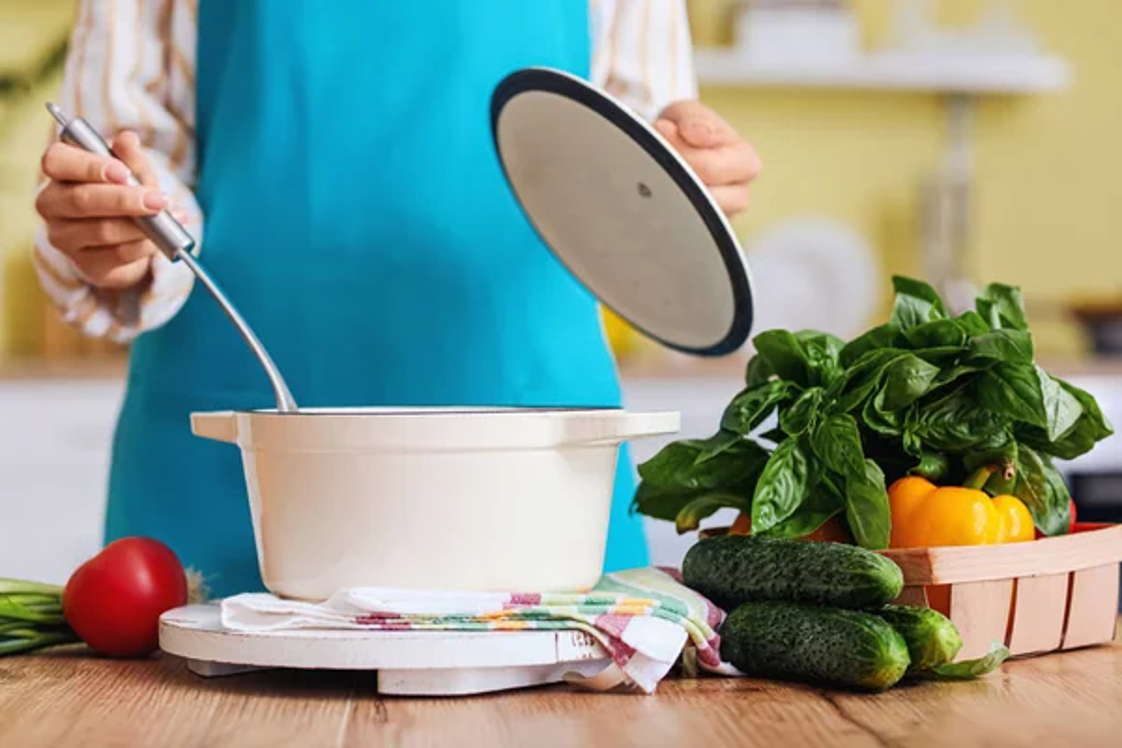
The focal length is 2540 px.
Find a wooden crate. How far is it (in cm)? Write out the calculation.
Location: (1020, 588)
Opposite edges: (702, 535), (1117, 595)
Size in the image = √((1117 - 702)² + (595 - 535)²) = 419 px
Real size ≈ 24.4 cm
Depth = focal length · real size / size in the image = 2540 · 24.4 / 419 = 147.9 cm
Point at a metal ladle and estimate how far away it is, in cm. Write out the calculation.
Location: (178, 249)
Opposite edges: (51, 103), (294, 410)
Size in the image = √((294 - 51)² + (410 - 103)²) = 392 px
Real size ≈ 23.9 cm
Depth = focal length · real size / size in the image = 2540 · 23.9 / 392 = 154.9 cm
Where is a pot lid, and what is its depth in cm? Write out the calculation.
Location: (623, 210)
Opposite edges: (507, 79), (739, 345)
Size in the image = √((739 - 507)² + (345 - 79)²) = 353 px
Real size ≈ 22.6 cm
Depth = focal length · real size / size in the image = 2540 · 22.6 / 353 = 162.6 cm
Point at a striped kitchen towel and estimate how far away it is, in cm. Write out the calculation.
Location: (604, 614)
Opposite edges: (223, 606), (717, 625)
Size in the image = √((717 - 223)² + (625 - 606)²) = 494 px
Real size ≈ 27.4 cm
Depth = focal length · real size / size in the image = 2540 · 27.4 / 494 = 140.9 cm
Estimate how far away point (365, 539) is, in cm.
141.5
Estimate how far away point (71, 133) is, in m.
1.561
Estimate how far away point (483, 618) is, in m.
1.396
